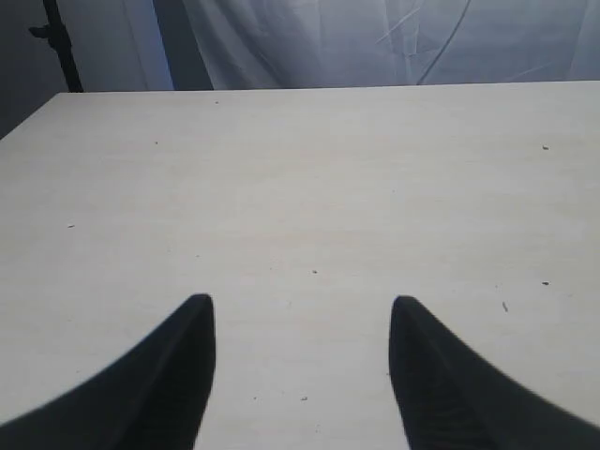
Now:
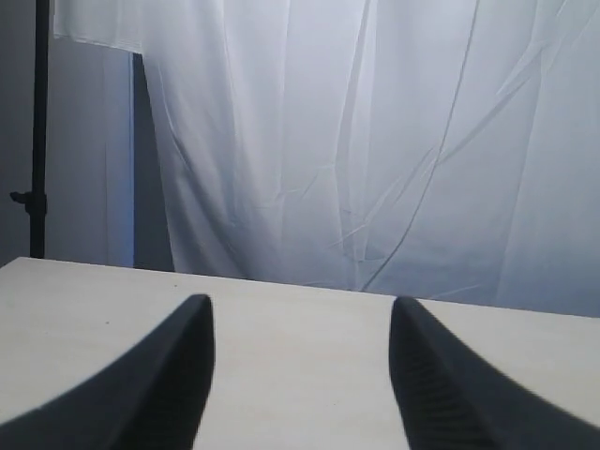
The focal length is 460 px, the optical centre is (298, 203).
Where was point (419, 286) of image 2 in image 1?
[481, 74]
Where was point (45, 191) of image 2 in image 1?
[62, 21]
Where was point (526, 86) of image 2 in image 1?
out of view
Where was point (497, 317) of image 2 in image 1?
[571, 92]
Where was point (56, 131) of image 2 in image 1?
out of view
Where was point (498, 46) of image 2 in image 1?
out of view
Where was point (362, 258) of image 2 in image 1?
[414, 51]
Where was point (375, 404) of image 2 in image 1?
[436, 188]
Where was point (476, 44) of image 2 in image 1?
out of view
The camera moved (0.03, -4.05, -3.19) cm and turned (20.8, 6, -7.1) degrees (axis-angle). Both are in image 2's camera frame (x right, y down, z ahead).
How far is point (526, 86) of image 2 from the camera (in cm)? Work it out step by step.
In image 1: out of view, so can't triangulate
Estimated depth ≈ 73.8 cm
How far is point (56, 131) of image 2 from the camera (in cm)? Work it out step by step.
In image 1: out of view, so can't triangulate
Estimated depth ≈ 91.1 cm
